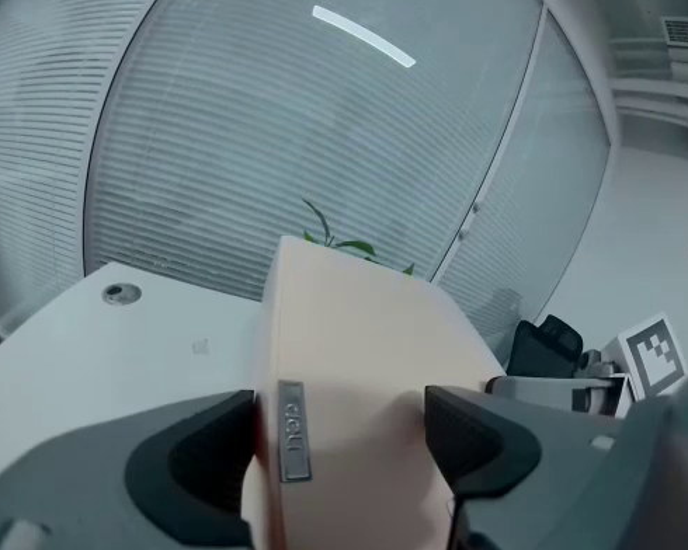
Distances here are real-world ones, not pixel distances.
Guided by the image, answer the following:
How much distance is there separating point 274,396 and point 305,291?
2.39 inches

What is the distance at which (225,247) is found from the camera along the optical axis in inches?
19.91

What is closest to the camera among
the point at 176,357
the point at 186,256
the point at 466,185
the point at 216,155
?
the point at 176,357

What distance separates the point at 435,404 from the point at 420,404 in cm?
1.8

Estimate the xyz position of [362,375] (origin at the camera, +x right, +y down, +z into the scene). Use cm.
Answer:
(1.0, 5.3, 10.4)

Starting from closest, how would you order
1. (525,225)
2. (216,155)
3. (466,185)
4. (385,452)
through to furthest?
(385,452), (216,155), (466,185), (525,225)

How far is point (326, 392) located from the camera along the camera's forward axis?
0.094m

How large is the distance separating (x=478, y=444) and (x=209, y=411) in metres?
0.104

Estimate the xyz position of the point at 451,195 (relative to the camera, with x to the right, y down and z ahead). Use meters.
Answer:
(0.333, -0.252, 0.603)

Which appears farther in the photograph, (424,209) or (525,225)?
(525,225)

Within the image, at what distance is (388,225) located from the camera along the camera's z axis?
597mm

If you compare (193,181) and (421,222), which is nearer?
(193,181)

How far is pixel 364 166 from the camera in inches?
20.25

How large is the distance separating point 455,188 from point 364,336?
0.662 meters

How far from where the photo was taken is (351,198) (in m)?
0.542

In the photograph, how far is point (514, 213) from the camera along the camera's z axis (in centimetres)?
69.2

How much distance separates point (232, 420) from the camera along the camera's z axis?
0.072m

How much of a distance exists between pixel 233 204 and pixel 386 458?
55.2cm

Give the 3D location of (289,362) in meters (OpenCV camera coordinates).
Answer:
(-0.026, 0.042, 0.094)

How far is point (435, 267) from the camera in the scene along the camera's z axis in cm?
69.7

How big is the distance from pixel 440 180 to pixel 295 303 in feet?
2.071

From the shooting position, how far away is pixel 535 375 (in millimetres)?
854

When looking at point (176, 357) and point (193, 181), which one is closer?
point (176, 357)
